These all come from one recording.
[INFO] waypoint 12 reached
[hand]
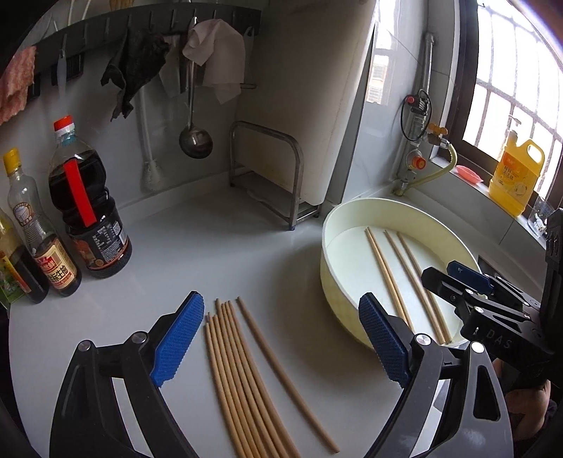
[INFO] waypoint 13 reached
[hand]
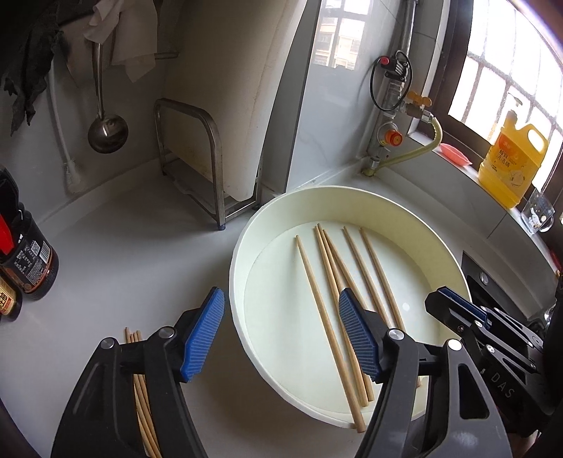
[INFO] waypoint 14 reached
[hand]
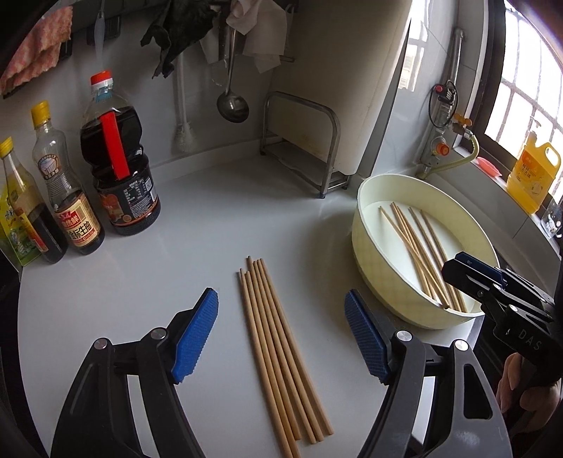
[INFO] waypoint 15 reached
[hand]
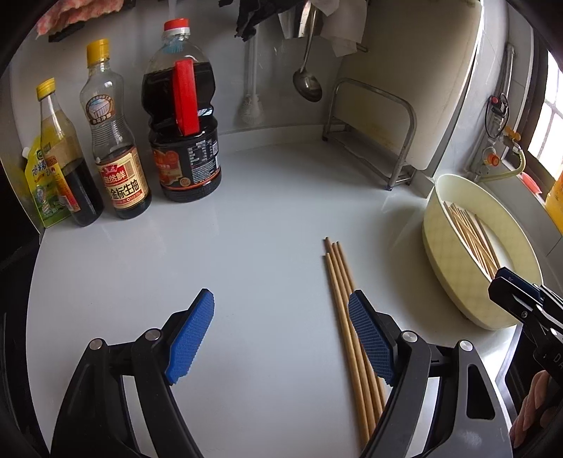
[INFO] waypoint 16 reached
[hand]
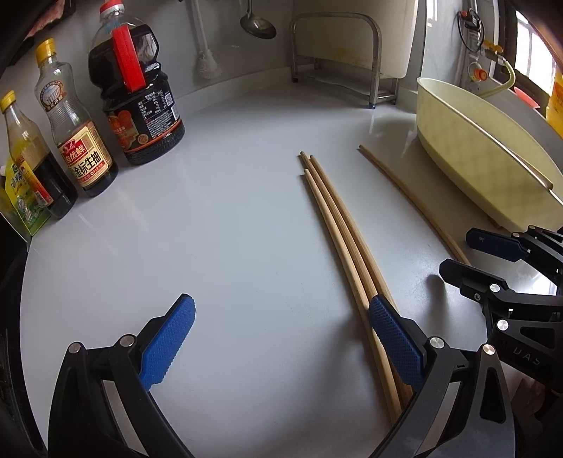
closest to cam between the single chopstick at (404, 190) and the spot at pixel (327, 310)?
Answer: The spot at pixel (327, 310).
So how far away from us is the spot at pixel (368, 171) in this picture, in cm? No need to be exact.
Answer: 19 centimetres.
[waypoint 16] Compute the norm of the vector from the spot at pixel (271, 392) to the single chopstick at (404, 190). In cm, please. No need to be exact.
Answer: 19 centimetres.
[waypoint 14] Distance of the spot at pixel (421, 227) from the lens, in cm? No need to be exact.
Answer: 34 centimetres.
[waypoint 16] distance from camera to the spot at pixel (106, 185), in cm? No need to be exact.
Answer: 23 centimetres.
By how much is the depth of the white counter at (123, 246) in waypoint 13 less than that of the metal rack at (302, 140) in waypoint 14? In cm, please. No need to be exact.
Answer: 13 centimetres.
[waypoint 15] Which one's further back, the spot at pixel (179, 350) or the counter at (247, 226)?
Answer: The counter at (247, 226).
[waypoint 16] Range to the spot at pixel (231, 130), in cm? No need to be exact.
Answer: 27 centimetres.
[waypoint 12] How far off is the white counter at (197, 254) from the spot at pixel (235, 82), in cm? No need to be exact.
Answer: 31 centimetres.
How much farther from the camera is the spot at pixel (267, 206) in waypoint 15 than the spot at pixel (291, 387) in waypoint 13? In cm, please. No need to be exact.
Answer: 14 centimetres.
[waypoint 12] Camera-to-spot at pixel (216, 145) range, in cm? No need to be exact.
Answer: 44 centimetres.
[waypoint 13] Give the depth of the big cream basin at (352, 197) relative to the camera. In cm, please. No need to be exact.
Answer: 30 centimetres.
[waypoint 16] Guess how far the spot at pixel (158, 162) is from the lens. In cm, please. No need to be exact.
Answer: 24 centimetres.
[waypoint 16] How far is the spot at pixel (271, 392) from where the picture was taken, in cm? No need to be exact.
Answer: 10 centimetres.
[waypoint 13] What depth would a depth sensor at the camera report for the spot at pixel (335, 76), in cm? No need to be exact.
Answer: 23 centimetres.
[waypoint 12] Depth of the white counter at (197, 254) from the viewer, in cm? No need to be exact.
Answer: 34 centimetres.
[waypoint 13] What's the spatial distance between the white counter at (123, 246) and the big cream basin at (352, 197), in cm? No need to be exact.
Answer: 35 centimetres.
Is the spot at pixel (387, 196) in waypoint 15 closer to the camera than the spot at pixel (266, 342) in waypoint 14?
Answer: No.
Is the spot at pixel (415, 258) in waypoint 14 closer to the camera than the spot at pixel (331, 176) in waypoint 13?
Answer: Yes.
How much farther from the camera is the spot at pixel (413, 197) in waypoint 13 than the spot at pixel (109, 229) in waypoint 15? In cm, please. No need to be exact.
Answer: 21 centimetres.
